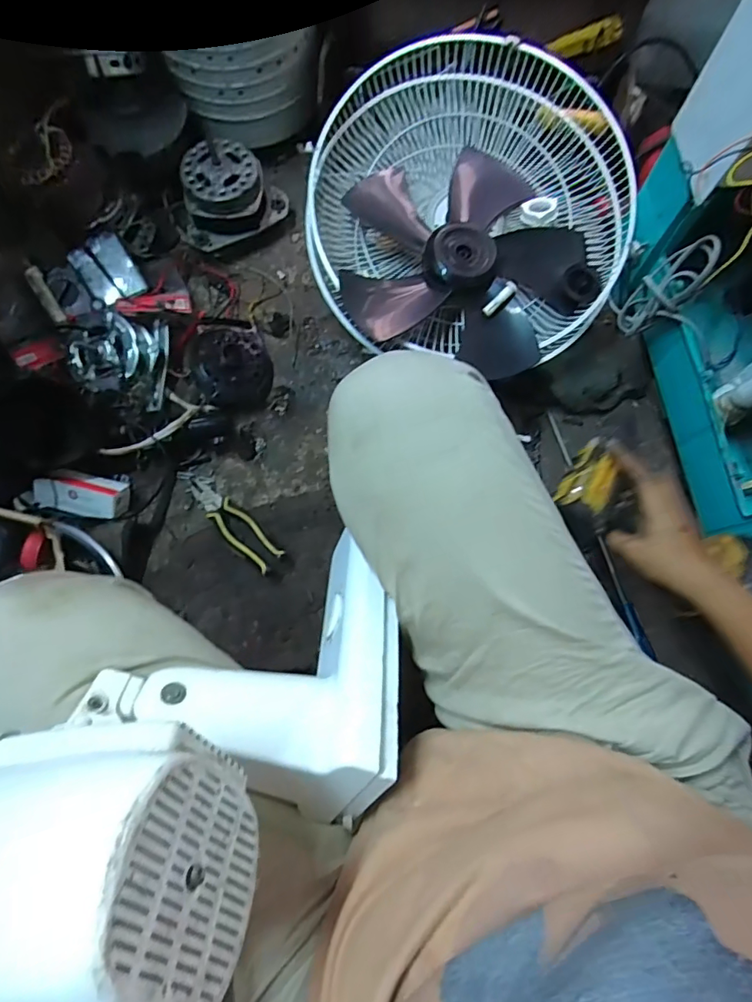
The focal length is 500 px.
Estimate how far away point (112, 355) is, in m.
0.696
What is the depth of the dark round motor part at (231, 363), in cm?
77.4
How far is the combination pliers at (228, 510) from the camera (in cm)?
71.3
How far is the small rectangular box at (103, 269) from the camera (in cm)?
75.6
